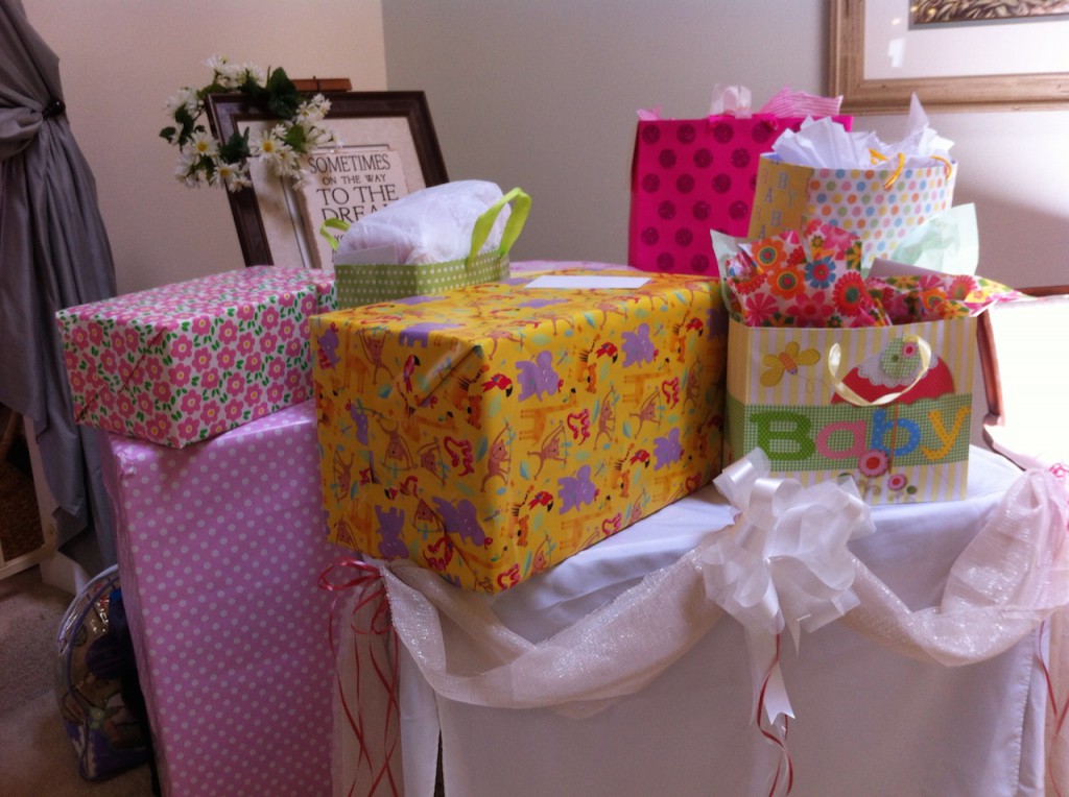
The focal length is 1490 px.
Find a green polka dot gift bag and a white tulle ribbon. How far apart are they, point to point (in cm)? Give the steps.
Green polka dot gift bag: pixel (432, 273), depth ≈ 172.4 cm
White tulle ribbon: pixel (782, 562), depth ≈ 153.1 cm
Difference across the image ≈ 48.6 cm
Depth difference = 172.4 - 153.1 = 19.3 cm
Distance = sqrt(difference across the image^2 + depth difference^2) = sqrt(48.6^2 + 19.3^2) = 52.3 cm
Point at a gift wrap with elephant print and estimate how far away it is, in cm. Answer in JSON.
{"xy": [518, 418], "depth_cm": 148.0}
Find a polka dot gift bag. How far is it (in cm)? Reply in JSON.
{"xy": [705, 174], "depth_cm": 191.4}
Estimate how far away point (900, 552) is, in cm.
163.3
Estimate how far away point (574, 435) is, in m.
1.545
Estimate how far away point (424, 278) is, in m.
1.716
